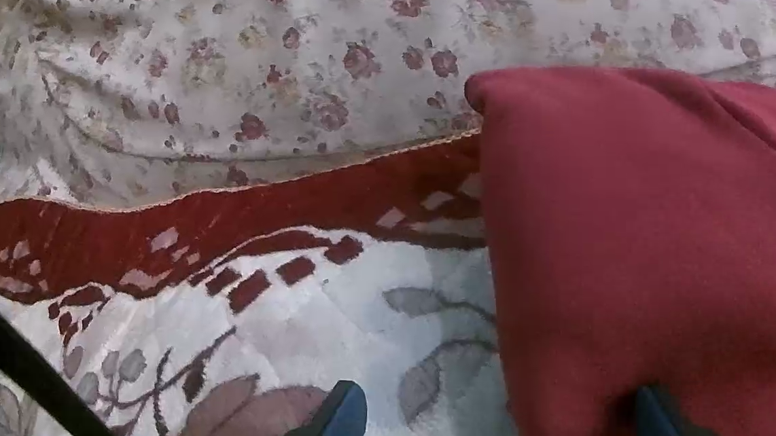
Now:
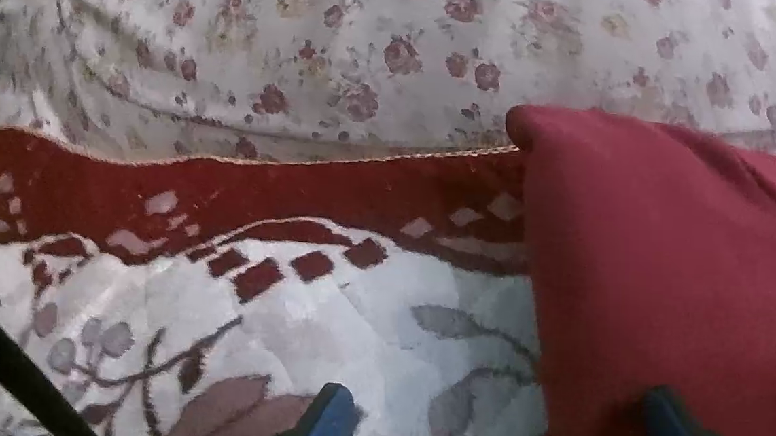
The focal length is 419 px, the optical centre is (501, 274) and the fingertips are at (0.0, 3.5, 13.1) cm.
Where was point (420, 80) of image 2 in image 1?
[383, 80]
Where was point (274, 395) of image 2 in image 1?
[262, 391]
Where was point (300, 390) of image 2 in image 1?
[284, 383]
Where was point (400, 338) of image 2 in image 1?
[372, 323]
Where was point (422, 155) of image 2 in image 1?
[398, 151]
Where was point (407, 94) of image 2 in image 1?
[373, 96]
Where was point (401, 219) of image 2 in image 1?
[376, 213]
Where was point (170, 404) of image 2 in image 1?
[177, 413]
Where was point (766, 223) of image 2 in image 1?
[744, 156]
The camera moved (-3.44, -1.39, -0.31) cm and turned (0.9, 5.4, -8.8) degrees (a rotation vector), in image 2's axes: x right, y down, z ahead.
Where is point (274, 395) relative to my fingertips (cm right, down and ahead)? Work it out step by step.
In image 1: (262, 391)
Lens distortion: too large to triangulate
Estimated depth ~ 15.6 cm
Right of the camera ~ -9.8 cm
Down from the camera ~ 5.2 cm
Offset = (right, down, depth) - fingertips = (-9.8, 5.2, 15.6) - (0.0, 3.5, 13.1) = (-9.8, 1.7, 2.5) cm
Between the fingers? no
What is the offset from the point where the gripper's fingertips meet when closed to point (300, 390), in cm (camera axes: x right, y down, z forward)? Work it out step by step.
In image 1: (284, 383)
Lens distortion: too large to triangulate
Estimated depth ~ 15.9 cm
Right of the camera ~ -8.6 cm
Down from the camera ~ 5.0 cm
Offset = (right, down, depth) - fingertips = (-8.6, 5.0, 15.9) - (0.0, 3.5, 13.1) = (-8.6, 1.5, 2.8) cm
Between the fingers? no
